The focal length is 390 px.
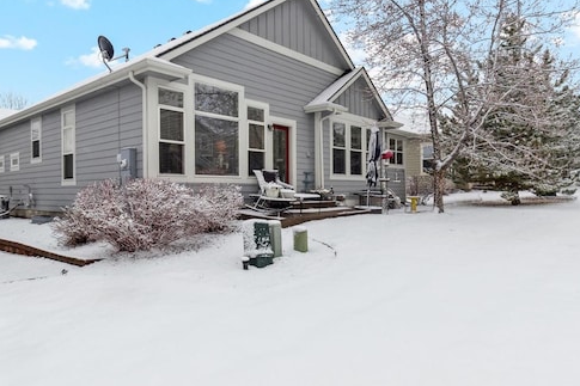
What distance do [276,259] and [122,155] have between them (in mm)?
4401

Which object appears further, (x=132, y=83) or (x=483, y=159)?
(x=483, y=159)

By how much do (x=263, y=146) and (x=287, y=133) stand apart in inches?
45.9

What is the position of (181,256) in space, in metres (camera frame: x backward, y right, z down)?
(-5.75, -1.66, 0.97)

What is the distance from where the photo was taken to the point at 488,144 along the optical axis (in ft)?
35.4

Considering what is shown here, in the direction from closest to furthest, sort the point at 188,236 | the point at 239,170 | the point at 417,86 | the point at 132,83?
the point at 188,236 → the point at 132,83 → the point at 239,170 → the point at 417,86

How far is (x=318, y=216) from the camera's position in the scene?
8.95 meters

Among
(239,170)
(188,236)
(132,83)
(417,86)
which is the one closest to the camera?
(188,236)

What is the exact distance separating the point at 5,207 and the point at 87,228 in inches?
312

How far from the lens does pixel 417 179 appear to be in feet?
63.7

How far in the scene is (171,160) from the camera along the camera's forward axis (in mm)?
8006

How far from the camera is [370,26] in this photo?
1086 centimetres

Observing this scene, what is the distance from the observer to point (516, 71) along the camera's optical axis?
33.2ft

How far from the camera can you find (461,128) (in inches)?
462

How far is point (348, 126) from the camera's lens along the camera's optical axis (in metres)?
12.3

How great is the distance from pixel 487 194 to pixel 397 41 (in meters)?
12.9

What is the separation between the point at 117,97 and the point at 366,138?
7.98 m

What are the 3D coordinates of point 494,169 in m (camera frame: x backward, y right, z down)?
(-12.16, 6.18, -0.71)

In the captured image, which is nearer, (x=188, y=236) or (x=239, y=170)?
(x=188, y=236)

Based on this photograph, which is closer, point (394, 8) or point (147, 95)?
point (147, 95)

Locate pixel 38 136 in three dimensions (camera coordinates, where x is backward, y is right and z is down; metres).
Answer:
(-10.84, -7.31, -1.63)

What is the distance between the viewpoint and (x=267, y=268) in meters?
5.05

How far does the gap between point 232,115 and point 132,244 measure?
173 inches
